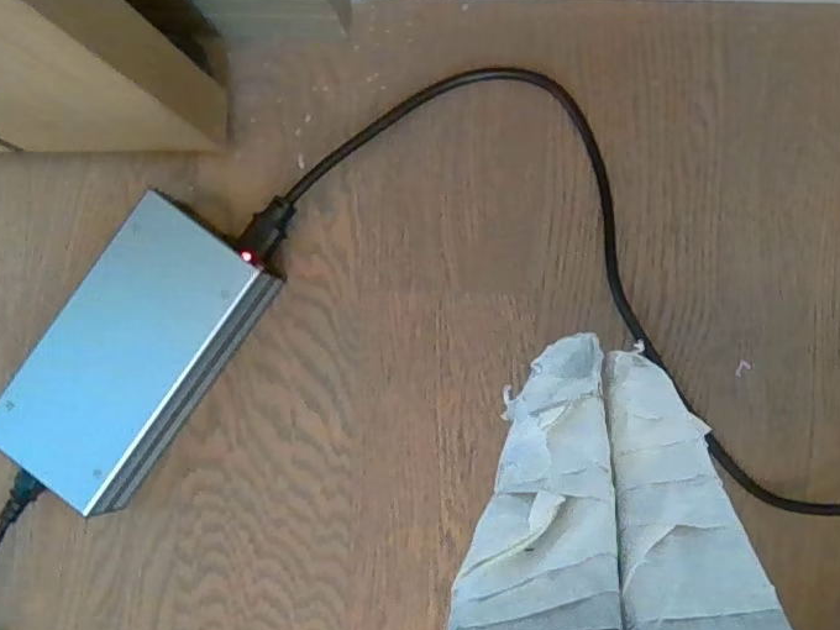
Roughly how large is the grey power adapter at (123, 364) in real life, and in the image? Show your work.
Actual size ~ 20.5 cm
Edge pixels: (40, 481), (216, 236)
Size in the image = sqrt((216 - 40)**2 + (481 - 236)**2) = 302 px
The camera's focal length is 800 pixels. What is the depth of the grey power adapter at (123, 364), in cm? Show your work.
Distance from the camera = focal length * actual size / size in the image = 800 * 20.5 / 302 = 54.3 cm
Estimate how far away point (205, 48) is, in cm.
58.4
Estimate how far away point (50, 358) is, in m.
0.54
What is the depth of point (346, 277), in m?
0.58
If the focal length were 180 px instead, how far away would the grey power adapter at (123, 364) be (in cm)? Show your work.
Distance from the camera = focal length * actual size / size in the image = 180 * 20.5 / 302 = 12.2 cm
